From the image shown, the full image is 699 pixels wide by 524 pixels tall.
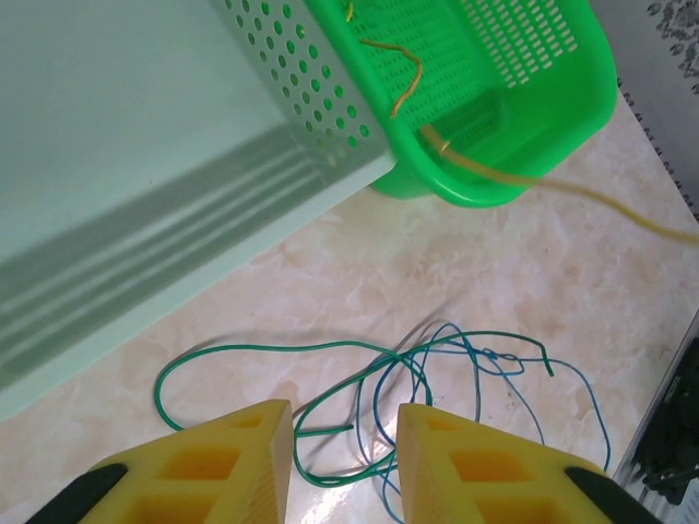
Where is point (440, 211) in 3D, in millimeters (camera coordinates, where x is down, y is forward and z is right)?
(-48, 381, 87)

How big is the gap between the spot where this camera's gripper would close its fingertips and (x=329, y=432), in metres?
0.217

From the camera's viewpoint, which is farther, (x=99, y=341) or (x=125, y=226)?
(x=125, y=226)

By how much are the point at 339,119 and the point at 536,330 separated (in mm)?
272

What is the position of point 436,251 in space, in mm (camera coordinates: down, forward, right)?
(-12, 370, 81)

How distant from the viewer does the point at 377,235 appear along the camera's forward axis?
347 millimetres

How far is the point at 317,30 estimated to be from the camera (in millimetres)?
256

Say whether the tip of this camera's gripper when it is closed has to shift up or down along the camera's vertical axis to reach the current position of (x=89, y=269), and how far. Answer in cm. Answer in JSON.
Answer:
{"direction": "up", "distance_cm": 3.2}

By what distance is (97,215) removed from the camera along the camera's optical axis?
0.847 ft

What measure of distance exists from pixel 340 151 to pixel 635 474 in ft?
1.423

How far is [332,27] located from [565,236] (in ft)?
1.094

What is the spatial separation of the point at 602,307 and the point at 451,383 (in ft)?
0.725

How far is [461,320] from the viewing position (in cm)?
36.8

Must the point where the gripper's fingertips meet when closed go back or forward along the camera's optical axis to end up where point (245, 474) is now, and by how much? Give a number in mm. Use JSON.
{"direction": "back", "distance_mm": 32}

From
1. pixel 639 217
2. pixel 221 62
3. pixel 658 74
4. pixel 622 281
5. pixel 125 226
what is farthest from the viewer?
pixel 658 74

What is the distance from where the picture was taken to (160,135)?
283mm

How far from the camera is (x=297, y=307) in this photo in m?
0.305

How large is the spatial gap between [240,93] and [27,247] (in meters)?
0.172

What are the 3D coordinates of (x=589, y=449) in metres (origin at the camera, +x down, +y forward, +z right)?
(0.175, 0.406, 0.236)

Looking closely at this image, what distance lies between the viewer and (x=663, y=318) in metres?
0.500

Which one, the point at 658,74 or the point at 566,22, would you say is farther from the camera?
the point at 658,74

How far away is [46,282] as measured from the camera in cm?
24.0

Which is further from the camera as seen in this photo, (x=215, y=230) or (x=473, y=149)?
(x=473, y=149)

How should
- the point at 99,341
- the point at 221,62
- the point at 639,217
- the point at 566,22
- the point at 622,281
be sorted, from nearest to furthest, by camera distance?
1. the point at 99,341
2. the point at 221,62
3. the point at 566,22
4. the point at 622,281
5. the point at 639,217

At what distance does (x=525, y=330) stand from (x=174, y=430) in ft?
1.016

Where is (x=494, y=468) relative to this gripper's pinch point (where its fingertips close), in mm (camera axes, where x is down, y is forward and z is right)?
(0, -22, 25)

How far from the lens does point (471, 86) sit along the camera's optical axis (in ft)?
1.383
